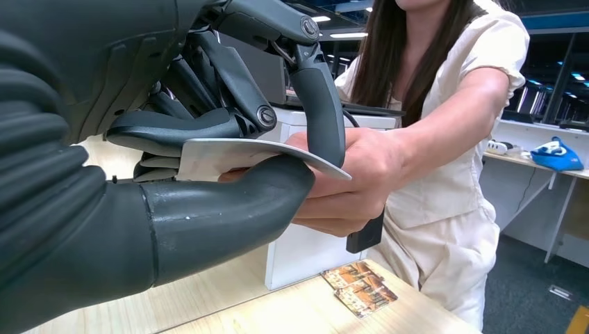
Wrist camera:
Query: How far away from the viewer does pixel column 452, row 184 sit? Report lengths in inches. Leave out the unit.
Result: 24.2
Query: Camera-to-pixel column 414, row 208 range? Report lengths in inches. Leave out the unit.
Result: 24.8
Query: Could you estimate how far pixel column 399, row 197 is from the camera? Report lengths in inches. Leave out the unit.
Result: 25.1
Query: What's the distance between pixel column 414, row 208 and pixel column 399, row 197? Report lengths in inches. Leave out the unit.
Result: 1.4
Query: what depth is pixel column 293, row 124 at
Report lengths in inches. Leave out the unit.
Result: 13.6
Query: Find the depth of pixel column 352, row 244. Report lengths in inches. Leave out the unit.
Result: 12.6
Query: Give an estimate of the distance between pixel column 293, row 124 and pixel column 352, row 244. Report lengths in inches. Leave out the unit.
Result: 5.8
